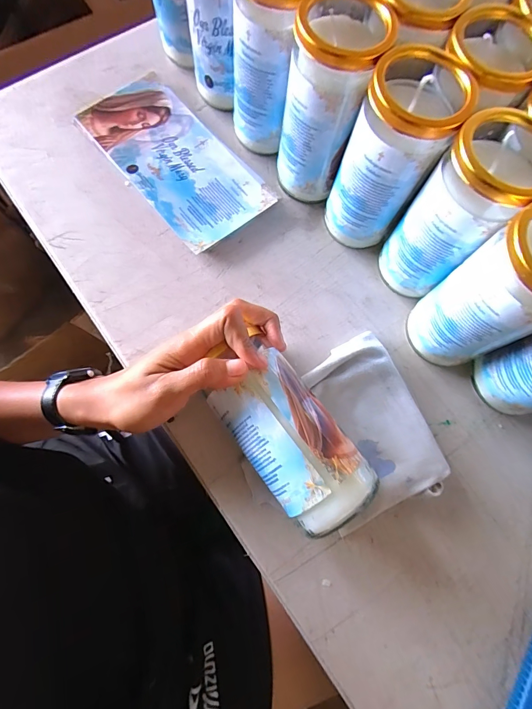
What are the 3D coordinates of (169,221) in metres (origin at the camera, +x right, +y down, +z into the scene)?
(-0.094, -0.131, 0.342)

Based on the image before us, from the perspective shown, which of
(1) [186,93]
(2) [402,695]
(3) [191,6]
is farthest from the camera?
(1) [186,93]

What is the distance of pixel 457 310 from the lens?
9.92 inches

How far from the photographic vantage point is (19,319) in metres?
0.972

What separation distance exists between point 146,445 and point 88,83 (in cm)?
42.2

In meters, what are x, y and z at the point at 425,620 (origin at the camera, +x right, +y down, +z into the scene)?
(0.123, 0.204, 0.267)

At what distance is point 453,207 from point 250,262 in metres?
0.177

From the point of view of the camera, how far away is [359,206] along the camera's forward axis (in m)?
0.295

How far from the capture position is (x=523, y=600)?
10.80 inches

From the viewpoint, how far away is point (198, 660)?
1.228 ft

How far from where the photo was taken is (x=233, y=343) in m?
0.232

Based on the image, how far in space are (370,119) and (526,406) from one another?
9.81 inches

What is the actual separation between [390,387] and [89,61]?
1.600 feet

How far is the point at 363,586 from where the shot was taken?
27.0 cm

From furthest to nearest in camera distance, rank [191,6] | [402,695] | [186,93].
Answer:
[186,93], [191,6], [402,695]

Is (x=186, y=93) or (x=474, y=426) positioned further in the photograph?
(x=186, y=93)

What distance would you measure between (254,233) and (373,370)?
0.176 metres

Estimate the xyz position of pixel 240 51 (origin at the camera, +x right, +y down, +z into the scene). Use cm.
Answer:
(-2.1, -24.9, 28.6)

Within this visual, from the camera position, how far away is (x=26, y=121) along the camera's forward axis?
1.215 feet

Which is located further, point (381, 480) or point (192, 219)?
point (192, 219)

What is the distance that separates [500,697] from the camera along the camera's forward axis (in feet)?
0.835

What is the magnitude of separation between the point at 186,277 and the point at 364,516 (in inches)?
10.28

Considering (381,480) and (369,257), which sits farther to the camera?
(369,257)
